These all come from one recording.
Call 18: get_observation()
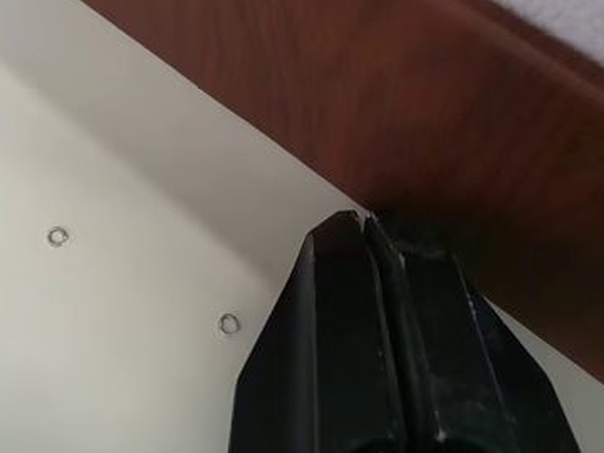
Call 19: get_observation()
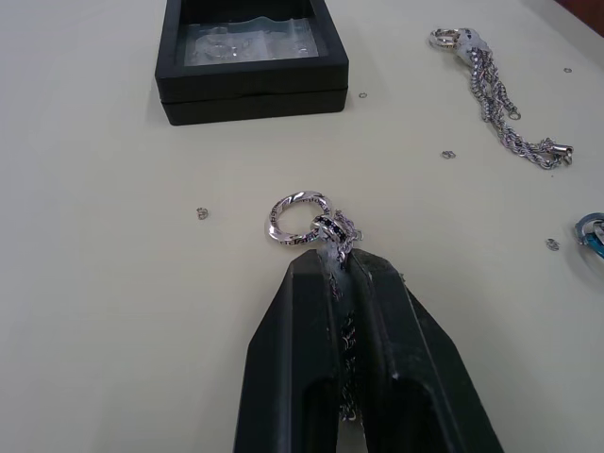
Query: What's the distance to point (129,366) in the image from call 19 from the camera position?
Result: ~8.6 cm
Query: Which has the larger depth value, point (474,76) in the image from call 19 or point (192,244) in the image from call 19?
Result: point (474,76) in the image from call 19
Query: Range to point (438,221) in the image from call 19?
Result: ~11.3 cm
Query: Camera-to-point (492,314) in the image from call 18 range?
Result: ~7.3 cm
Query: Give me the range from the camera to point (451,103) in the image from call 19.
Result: ~14.9 cm
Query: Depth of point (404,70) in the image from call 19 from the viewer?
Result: ~16.4 cm
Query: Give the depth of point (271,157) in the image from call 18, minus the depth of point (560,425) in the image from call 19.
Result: 2.6 cm
